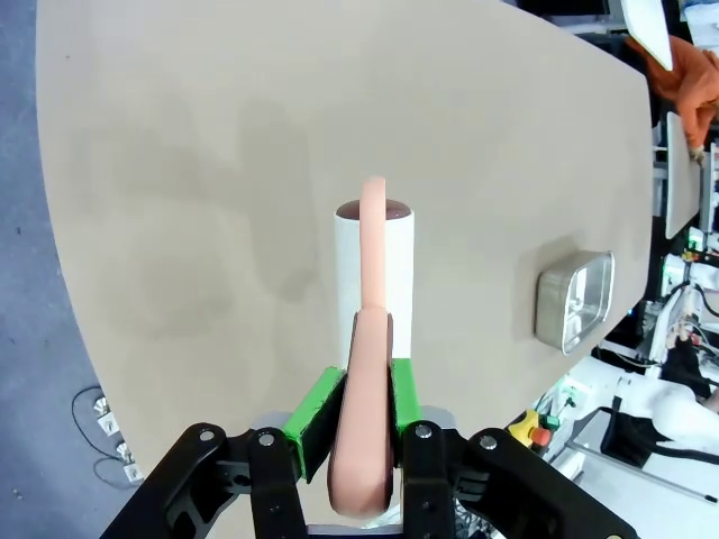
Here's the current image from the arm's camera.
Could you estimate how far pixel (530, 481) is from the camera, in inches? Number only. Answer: 3.5
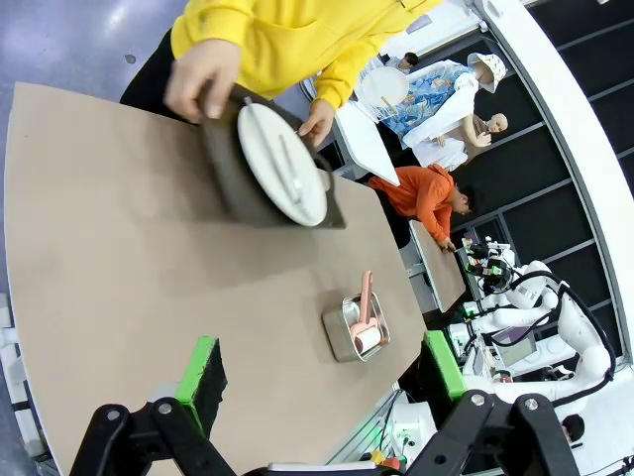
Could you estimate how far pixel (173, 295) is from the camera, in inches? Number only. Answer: 16.5
